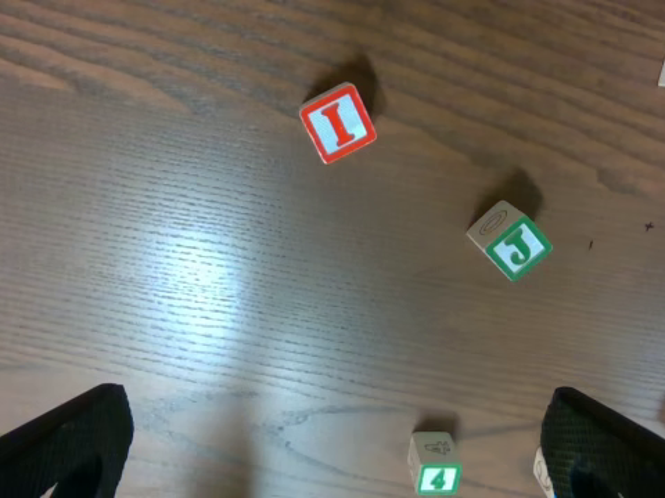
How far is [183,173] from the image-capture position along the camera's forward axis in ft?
0.837

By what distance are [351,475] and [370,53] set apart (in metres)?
0.303

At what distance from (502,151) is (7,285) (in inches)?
12.16

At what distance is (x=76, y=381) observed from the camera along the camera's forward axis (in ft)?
0.994

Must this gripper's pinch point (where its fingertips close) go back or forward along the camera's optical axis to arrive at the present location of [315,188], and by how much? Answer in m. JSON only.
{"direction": "forward", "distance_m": 0.168}

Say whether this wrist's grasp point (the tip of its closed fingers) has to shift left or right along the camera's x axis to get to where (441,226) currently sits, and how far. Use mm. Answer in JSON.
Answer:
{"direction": "right", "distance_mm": 67}

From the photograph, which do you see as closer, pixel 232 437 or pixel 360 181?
pixel 360 181

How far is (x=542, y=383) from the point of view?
0.328 meters

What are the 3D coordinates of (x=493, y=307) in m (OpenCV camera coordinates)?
(0.108, 0.039, 0.301)

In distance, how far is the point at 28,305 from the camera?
11.01 inches

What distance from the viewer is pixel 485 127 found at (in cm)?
25.6

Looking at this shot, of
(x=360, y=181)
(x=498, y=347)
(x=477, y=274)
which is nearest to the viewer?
(x=360, y=181)

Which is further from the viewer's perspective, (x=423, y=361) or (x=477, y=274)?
(x=423, y=361)

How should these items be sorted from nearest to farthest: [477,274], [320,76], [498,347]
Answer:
[320,76], [477,274], [498,347]

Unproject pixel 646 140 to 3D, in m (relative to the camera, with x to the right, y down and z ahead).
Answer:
(0.185, -0.064, 0.264)

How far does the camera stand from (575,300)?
11.91 inches

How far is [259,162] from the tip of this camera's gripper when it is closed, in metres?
0.185

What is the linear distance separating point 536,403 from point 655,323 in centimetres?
10.0

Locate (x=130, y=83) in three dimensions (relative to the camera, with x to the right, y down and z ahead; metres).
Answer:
(-0.106, -0.087, 0.236)

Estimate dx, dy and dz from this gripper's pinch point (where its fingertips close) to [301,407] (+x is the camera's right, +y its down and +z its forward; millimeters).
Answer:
(-22, 80, 227)

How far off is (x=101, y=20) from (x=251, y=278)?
0.160 meters

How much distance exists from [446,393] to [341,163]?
0.606 ft

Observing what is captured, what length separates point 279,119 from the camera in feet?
0.811

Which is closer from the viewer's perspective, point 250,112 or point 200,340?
point 250,112

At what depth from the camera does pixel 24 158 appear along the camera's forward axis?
0.247 m

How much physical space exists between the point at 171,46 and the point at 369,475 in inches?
12.86

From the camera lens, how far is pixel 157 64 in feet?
0.764
